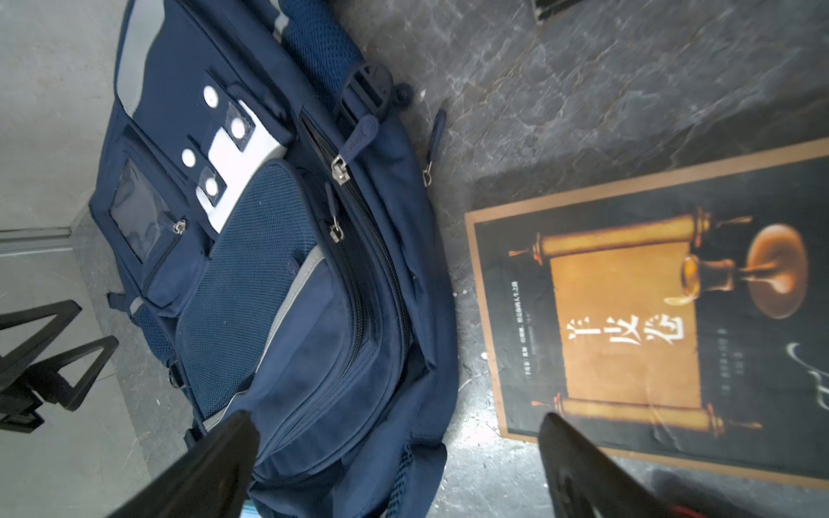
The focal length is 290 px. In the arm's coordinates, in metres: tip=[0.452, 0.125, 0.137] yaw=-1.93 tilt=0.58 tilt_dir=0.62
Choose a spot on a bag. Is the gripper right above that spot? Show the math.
Bag: pixel (260, 207)
Going straight down, the gripper lands at: (477, 315)
Error right in the image ~ -0.152 m
Error up in the image ~ 0.066 m
Image right, in the arm's axes = (cos(yaw), sin(yaw)) = (cos(-1.93), sin(-1.93)) = (-0.352, -0.936)
Image up, in the arm's axes = (-sin(yaw), cos(yaw)) = (0.936, -0.352)
Move = error right * image right + error up * image up = -0.152 * (-0.352, -0.936) + 0.066 * (0.936, -0.352) = (0.115, 0.119) m
New position = tip + move = (0.452, 0.125) + (0.115, 0.119) = (0.567, 0.244) m
Distance to move = sqrt(0.115**2 + 0.119**2) = 0.165 m
Lined up (within 0.02 m)? 0.165 >= 0.02, so no
